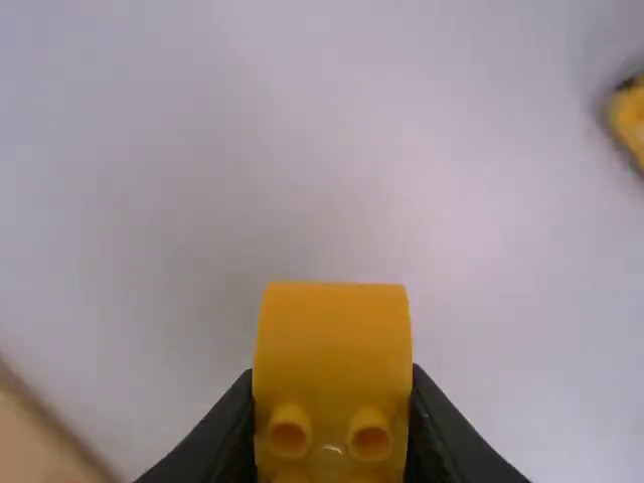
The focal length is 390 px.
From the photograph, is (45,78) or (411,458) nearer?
(411,458)

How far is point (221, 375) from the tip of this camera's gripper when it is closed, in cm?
11.8

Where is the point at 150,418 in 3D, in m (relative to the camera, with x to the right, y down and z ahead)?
(-0.093, 0.089, 0.201)

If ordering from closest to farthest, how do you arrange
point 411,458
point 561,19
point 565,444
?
point 411,458
point 561,19
point 565,444

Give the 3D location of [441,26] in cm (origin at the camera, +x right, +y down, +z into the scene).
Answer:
(4.7, -9.4, 16.7)

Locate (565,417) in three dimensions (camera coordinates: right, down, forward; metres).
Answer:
(0.112, 0.082, 0.187)

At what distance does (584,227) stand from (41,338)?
0.881 ft

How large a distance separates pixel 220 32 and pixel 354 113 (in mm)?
70

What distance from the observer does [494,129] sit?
0.171m

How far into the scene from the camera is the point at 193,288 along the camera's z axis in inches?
7.49

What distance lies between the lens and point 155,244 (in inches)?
7.42

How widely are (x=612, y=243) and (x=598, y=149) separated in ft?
0.138

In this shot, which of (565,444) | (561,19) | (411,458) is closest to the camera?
(411,458)

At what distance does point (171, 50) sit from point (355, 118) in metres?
0.089

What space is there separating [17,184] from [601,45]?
0.273 meters

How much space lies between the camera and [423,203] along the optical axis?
0.583 feet

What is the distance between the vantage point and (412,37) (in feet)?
0.553

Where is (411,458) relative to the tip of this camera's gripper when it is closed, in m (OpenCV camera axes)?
(0.016, 0.009, -0.015)

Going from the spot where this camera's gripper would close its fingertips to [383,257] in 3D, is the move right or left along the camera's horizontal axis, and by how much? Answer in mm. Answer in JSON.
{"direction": "right", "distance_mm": 24}

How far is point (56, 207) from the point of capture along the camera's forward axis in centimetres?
19.0

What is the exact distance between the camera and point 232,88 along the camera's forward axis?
6.95 inches

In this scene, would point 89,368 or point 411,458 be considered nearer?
point 411,458

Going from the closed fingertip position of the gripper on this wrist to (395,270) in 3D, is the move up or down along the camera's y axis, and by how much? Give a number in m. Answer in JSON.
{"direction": "up", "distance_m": 0.023}

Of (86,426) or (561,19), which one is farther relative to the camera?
(86,426)

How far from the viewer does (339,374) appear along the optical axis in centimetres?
7.6

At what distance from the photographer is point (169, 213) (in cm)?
18.6

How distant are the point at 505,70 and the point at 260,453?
0.565ft
